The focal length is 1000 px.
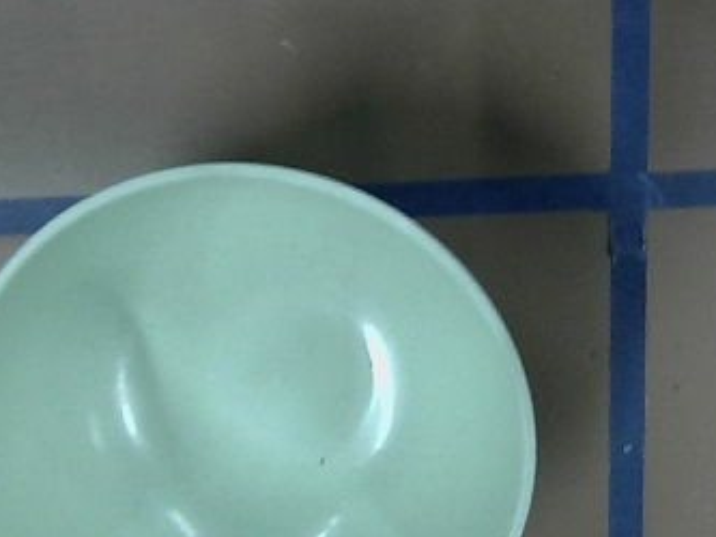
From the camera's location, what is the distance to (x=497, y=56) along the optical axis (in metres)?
0.260

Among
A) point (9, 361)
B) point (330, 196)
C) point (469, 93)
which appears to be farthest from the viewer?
point (469, 93)

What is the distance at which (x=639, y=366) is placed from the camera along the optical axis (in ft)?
0.908

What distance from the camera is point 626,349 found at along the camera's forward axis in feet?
0.905

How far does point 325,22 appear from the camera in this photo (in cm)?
26.2

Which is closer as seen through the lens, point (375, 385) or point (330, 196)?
point (330, 196)

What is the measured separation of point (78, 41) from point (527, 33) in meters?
0.118

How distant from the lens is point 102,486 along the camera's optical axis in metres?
0.270

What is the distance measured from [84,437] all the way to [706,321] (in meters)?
0.172

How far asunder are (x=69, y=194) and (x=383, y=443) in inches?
4.34

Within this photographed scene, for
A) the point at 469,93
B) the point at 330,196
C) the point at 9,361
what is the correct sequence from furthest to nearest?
the point at 469,93
the point at 9,361
the point at 330,196

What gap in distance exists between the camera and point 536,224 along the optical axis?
0.270 m

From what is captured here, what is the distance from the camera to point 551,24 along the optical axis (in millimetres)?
258

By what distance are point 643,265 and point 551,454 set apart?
6.1 cm

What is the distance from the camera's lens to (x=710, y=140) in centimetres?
26.1

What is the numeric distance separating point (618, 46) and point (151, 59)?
0.123m

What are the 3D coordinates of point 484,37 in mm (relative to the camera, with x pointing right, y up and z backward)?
(33, 60, -260)

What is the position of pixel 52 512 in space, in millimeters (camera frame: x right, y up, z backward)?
(-77, -62, -257)

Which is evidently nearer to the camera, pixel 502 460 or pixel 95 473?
pixel 502 460

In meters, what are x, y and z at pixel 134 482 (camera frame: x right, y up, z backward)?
(-0.061, -0.059, -0.277)

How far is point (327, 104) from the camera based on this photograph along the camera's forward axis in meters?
0.266

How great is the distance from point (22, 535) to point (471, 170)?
147 mm
